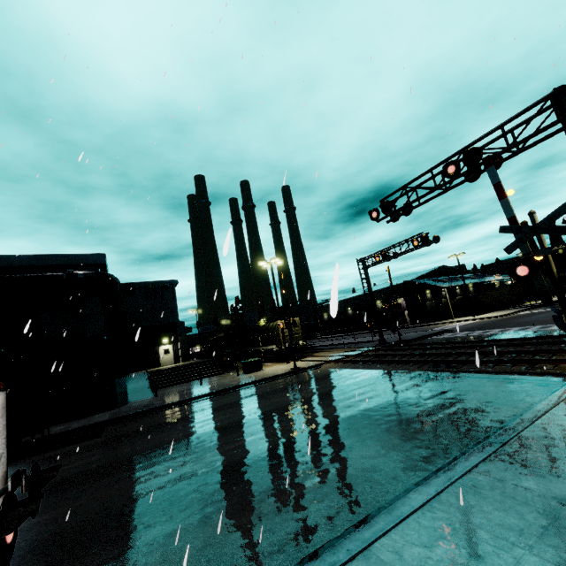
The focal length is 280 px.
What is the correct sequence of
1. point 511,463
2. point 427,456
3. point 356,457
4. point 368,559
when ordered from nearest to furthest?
point 368,559 < point 511,463 < point 427,456 < point 356,457

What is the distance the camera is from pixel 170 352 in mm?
34375

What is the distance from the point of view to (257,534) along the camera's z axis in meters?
4.68

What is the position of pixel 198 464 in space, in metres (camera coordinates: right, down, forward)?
(-2.36, 5.08, 7.91)

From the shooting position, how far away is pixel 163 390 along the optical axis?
23.7m

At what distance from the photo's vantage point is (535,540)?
10.9ft

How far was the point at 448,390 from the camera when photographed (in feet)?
34.3

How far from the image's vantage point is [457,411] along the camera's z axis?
832 centimetres

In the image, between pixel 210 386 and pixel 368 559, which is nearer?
pixel 368 559

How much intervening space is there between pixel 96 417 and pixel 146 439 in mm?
7579

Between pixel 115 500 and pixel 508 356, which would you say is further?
pixel 508 356

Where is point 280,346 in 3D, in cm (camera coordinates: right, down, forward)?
(-22, 640, 2864)

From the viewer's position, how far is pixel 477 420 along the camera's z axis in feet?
24.6

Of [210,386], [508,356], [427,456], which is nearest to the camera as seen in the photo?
[427,456]

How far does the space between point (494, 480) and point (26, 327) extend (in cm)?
673

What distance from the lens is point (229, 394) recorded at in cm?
1753

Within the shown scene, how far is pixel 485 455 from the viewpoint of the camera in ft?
17.2

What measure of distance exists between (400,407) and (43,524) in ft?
32.5

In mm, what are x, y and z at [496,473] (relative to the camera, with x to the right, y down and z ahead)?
(3549, 3167, 4703)

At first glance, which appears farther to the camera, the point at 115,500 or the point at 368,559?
the point at 115,500

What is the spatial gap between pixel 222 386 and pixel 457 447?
16244 millimetres

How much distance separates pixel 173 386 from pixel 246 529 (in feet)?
75.8

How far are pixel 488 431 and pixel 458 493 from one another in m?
3.26
